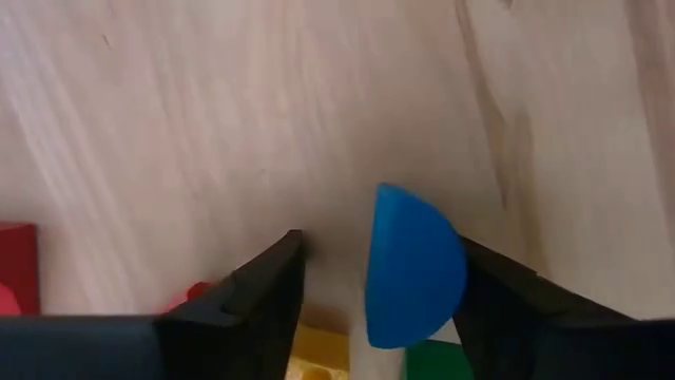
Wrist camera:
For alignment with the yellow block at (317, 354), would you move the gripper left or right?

left

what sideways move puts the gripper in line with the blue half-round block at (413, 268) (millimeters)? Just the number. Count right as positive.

7

